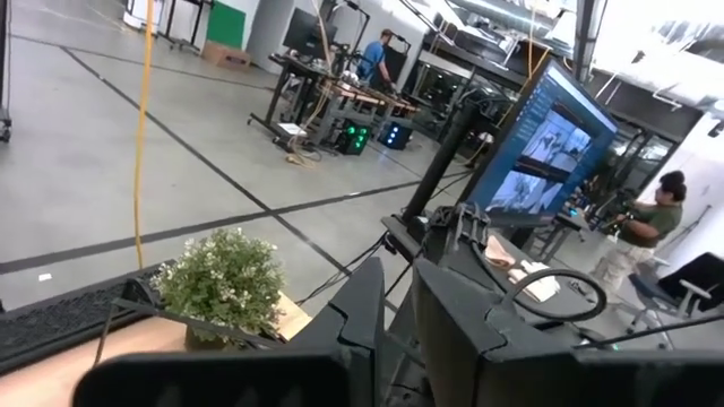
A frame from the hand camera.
Q: Before the grasp: does the potted plant fit within a 7 cm grip aperture?
A: No.
